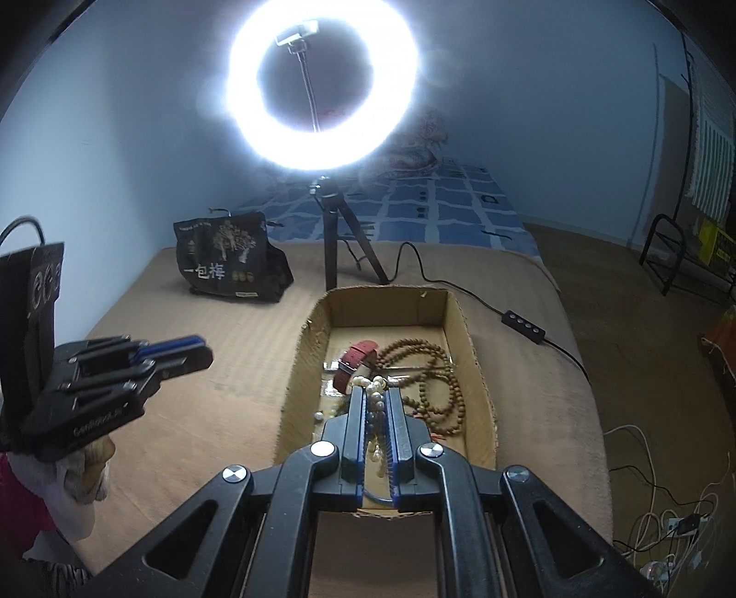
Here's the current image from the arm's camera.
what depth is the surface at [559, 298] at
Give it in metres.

Looks like 0.44 metres.

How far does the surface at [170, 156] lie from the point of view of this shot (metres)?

It's 0.59 metres away.

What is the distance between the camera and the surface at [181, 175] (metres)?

The depth is 0.66 metres.

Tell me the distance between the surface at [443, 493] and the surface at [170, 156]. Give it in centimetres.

About 98 centimetres.

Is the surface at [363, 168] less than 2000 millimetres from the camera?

Yes

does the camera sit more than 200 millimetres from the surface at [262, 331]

Yes

